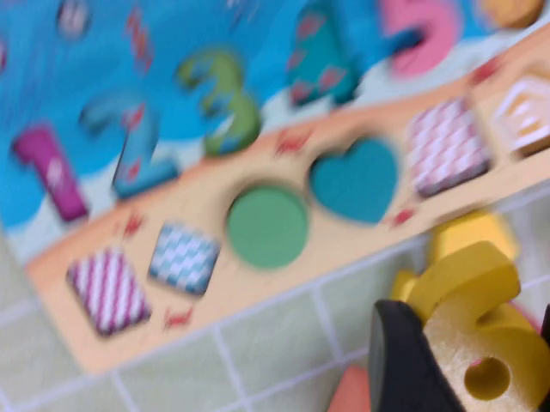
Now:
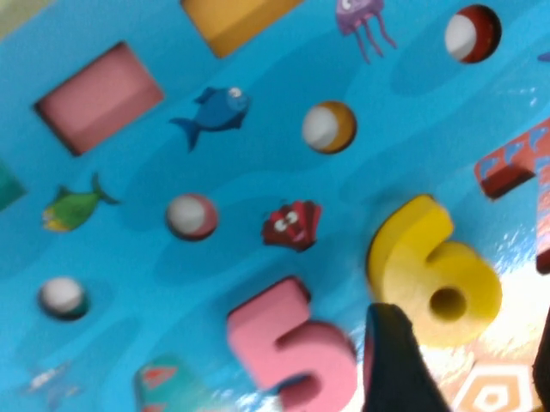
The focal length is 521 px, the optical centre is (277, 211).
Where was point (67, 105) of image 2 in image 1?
out of view
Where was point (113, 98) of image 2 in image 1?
out of view
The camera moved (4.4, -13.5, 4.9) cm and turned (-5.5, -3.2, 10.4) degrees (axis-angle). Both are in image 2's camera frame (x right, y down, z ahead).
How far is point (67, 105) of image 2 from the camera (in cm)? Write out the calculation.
Same point in image 1: out of view, so can't triangulate
Depth by eye ≈ 9.9 cm
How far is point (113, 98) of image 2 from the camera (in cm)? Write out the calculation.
Same point in image 1: out of view, so can't triangulate
Depth by eye ≈ 10.0 cm
